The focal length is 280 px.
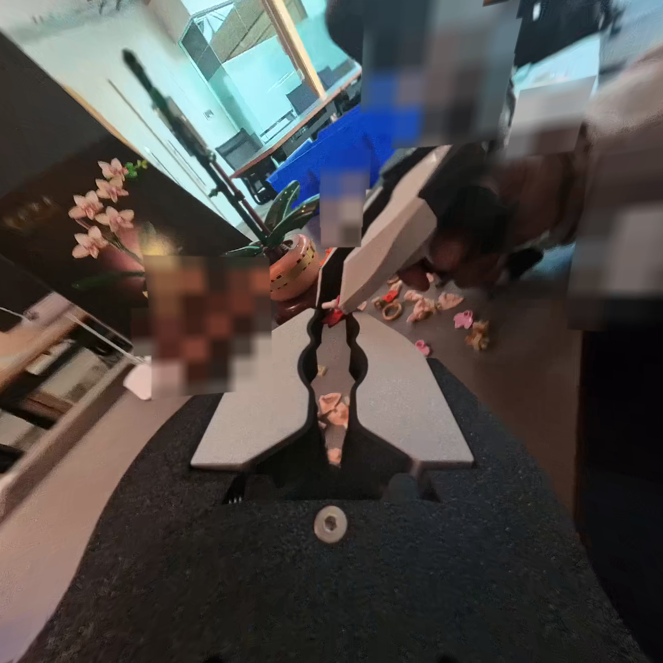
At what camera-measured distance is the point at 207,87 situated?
4.61 metres

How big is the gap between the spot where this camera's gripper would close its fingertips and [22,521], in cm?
49.8

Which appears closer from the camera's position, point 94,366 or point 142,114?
point 94,366

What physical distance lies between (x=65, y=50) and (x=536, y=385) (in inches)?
228.61

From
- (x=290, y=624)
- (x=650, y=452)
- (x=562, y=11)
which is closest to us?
(x=290, y=624)

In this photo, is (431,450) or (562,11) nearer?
(431,450)

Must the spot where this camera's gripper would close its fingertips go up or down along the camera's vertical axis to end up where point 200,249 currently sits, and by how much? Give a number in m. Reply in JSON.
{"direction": "up", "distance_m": 0.095}

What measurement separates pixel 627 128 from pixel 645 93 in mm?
17

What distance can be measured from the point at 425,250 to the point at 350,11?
0.12 m

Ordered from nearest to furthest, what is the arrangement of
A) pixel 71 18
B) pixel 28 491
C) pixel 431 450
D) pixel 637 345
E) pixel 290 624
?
pixel 290 624, pixel 431 450, pixel 637 345, pixel 28 491, pixel 71 18

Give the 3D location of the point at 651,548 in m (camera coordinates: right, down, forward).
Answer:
(0.111, 0.075, 0.096)

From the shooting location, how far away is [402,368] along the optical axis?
9.0 cm

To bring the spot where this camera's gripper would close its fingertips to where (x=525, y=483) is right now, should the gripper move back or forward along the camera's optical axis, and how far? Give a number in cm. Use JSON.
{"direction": "back", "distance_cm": 8.5}

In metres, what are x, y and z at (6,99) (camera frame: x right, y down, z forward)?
(-0.397, -0.283, 0.340)

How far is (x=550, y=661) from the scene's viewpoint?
3.6cm

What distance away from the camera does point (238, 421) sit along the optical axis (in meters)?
0.07

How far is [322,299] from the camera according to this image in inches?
5.40

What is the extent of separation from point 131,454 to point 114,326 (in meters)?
0.15

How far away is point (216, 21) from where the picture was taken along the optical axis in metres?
4.10

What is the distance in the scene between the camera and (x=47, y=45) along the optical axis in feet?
10.76

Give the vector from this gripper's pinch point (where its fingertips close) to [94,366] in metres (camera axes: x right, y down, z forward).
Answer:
(-3.024, 0.452, 3.404)

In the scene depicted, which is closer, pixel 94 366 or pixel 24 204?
pixel 24 204

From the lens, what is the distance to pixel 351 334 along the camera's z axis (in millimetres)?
123

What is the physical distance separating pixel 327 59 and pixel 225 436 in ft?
20.21

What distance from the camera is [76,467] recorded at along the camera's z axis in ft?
1.21

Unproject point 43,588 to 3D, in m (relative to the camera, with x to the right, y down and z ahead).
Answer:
(-0.253, 0.226, 0.244)

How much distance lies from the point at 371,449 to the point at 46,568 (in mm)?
388
